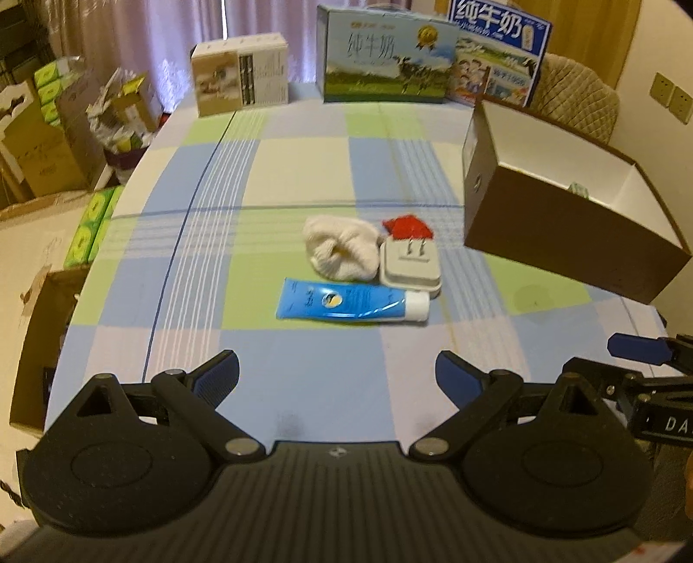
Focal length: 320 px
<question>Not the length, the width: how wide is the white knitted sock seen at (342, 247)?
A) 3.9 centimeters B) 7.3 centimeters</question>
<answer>B</answer>
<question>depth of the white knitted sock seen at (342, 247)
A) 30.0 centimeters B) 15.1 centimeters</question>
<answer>A</answer>
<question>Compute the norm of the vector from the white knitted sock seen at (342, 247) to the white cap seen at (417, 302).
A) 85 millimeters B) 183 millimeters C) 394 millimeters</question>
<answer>A</answer>
